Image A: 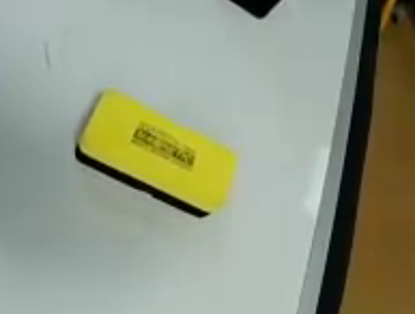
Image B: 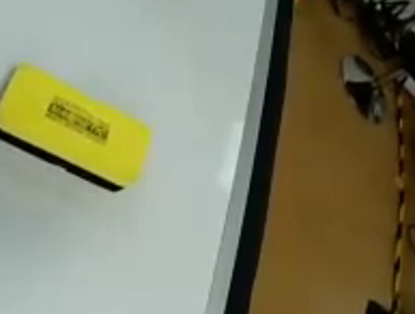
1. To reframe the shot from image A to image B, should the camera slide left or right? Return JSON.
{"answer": "right"}
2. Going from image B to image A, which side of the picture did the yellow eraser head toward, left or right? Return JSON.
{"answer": "right"}
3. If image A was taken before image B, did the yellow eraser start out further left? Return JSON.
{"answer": "no"}
